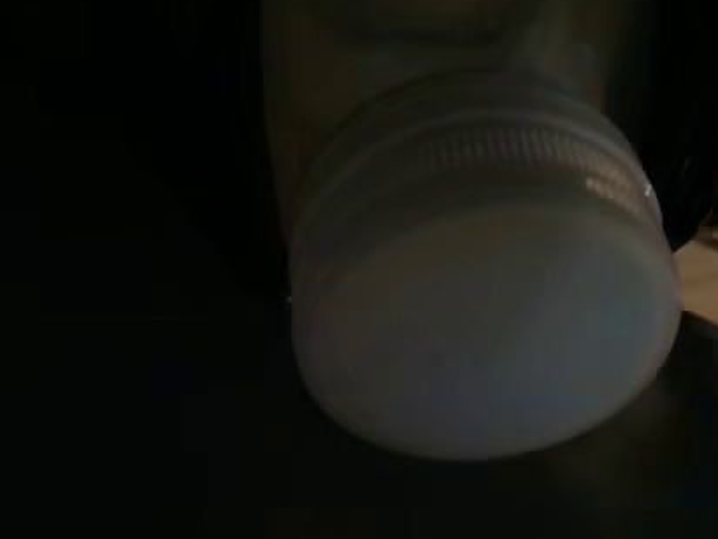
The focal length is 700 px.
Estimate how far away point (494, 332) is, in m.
0.064
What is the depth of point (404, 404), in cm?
6.8
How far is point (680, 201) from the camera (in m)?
0.074
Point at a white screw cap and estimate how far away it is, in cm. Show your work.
Location: (492, 297)
Edges: (442, 73), (511, 453)
Size in the image = √((511 - 442)² + (453 - 73)²) = 386 px
Real size ≈ 3.8 cm
Distance from the camera = focal length · real size / size in the image = 700 · 3.8 / 386 = 6.9 cm
